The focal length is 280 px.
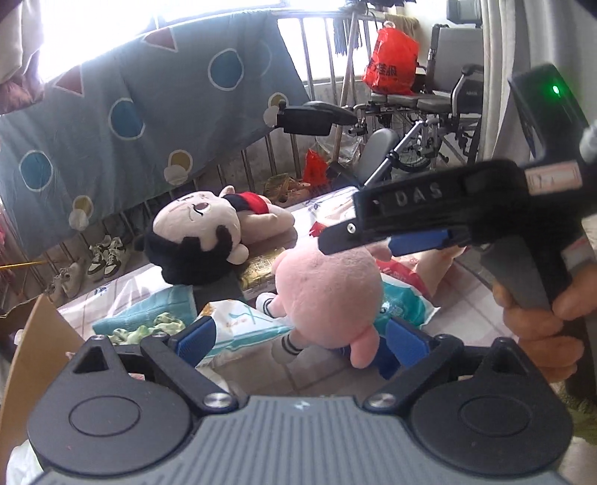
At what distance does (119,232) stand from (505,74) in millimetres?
1883

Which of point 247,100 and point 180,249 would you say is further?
point 247,100

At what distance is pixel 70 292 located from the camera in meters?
1.05

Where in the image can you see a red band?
[253, 202]

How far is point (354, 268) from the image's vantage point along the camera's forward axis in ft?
0.71

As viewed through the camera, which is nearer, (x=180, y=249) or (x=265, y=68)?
(x=180, y=249)

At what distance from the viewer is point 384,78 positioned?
0.99 metres

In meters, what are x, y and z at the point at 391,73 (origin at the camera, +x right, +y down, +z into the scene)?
(0.384, -0.790, 0.975)

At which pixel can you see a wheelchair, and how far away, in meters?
[440,112], 0.872 meters

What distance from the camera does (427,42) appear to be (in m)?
1.24

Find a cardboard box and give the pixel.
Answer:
(34,343)

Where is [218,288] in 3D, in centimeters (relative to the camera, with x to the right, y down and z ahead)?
(-10.5, 4.0, 33.5)

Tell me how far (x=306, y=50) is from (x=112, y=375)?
1.68 metres

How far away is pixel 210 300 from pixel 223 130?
1.21m

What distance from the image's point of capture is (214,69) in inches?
42.69

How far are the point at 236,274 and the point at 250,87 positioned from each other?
4.084 feet

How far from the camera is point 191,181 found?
1379mm

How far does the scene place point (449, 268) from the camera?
339 millimetres

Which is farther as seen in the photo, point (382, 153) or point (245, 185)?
point (245, 185)

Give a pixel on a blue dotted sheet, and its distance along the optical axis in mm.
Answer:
(130, 112), 998 mm

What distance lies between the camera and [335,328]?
21.1 cm

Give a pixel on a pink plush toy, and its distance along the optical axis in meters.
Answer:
(328, 291), 0.209 meters
